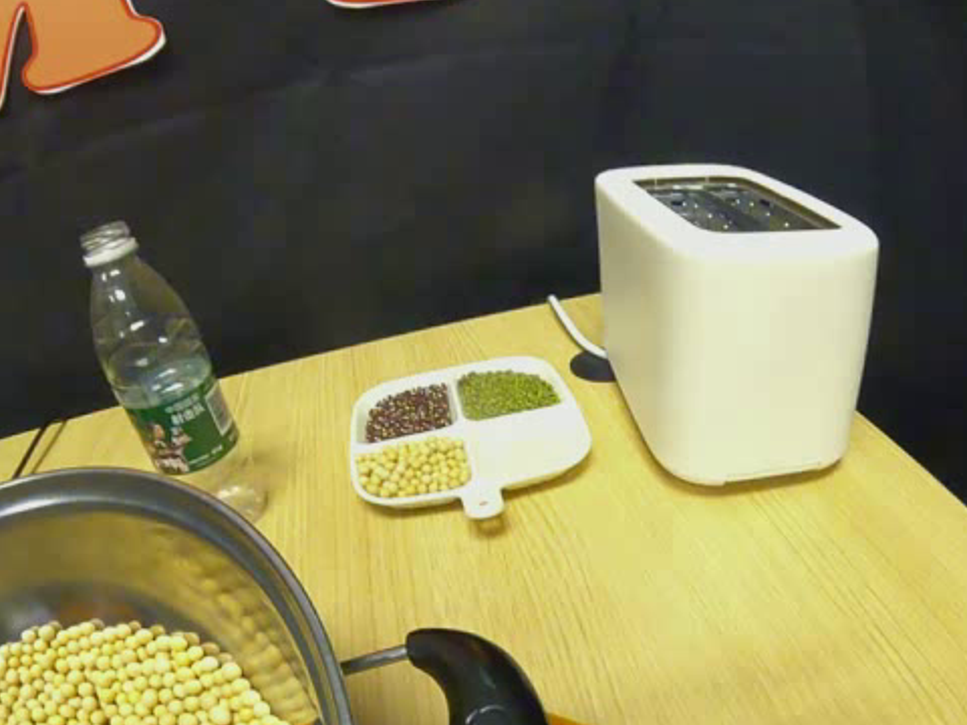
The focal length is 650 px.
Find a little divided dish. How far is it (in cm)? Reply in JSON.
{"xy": [482, 431], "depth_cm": 42.8}
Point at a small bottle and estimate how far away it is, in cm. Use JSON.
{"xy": [150, 347], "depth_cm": 34.1}
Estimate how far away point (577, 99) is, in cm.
59.0
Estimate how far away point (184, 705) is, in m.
0.194
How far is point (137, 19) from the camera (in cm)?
45.6
